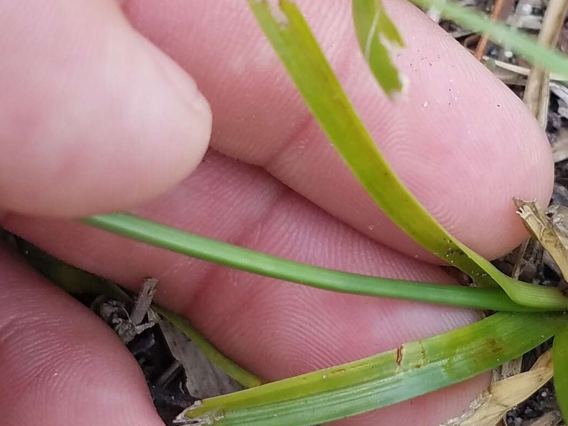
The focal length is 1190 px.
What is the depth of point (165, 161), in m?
0.095
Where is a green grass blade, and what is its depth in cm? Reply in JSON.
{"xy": [298, 268], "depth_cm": 10.6}
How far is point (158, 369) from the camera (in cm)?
12.9
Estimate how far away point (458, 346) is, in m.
0.112
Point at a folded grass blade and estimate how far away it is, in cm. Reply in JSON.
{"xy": [368, 380], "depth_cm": 10.9}
